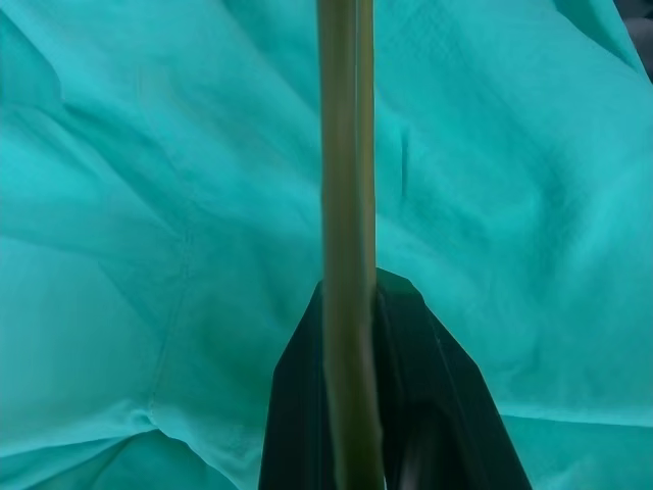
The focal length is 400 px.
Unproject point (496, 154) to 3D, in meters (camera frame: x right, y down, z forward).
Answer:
(0.057, -0.031, 0.135)

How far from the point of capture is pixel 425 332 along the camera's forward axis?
70mm

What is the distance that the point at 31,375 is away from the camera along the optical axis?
12.1 cm

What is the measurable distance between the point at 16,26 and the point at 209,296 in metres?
0.129

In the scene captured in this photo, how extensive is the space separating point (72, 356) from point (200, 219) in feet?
0.188

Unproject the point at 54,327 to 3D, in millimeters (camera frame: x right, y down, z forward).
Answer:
(-87, 26, 127)

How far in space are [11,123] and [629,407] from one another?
0.702ft

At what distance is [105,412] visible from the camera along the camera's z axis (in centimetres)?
11.1

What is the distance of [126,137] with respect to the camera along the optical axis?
13.8cm

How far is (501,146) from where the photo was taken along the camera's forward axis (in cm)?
13.5

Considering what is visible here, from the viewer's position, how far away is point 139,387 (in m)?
0.113

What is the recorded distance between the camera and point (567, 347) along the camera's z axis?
0.114 m

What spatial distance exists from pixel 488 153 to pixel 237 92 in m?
0.087

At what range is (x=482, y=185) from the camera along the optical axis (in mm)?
133

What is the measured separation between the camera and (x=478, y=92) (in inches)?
5.44

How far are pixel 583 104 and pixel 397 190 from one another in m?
0.065

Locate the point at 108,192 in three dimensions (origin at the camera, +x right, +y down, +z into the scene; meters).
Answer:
(-0.075, -0.019, 0.137)

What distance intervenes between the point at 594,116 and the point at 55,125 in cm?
18.3
